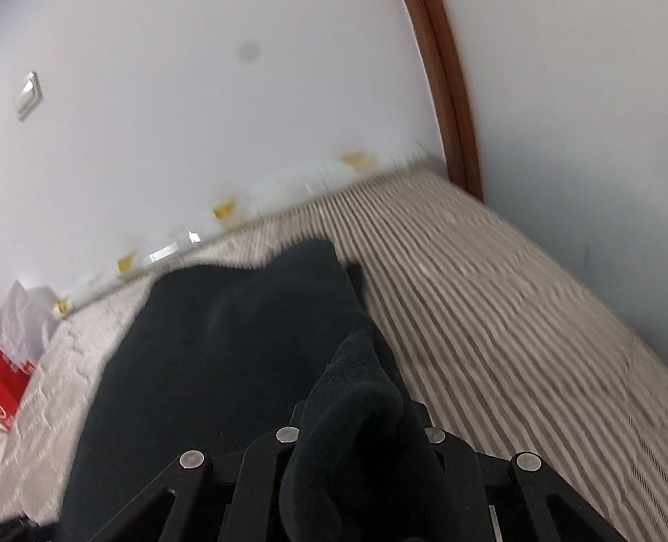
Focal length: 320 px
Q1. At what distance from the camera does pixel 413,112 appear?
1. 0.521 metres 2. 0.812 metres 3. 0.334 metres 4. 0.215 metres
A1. 1. 0.521 metres

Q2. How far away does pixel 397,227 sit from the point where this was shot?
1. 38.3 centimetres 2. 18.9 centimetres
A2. 1. 38.3 centimetres

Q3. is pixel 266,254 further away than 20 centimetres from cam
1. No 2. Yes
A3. 2. Yes

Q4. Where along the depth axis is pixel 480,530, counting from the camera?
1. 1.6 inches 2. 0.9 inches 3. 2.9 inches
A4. 1. 1.6 inches

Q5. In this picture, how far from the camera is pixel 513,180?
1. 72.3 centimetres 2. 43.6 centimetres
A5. 2. 43.6 centimetres

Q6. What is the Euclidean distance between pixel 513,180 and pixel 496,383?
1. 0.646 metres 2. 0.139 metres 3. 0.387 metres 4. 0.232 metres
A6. 3. 0.387 metres

